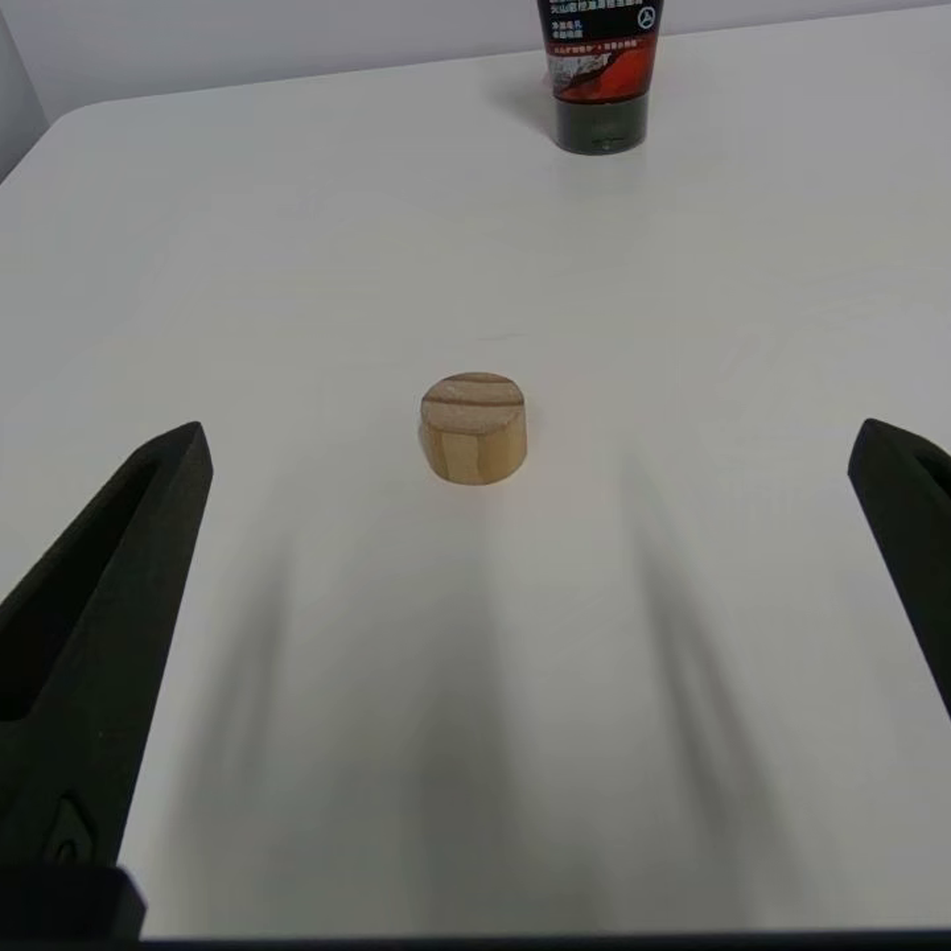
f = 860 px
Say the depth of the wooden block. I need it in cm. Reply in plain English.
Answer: 25.1 centimetres.
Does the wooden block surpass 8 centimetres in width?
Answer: no
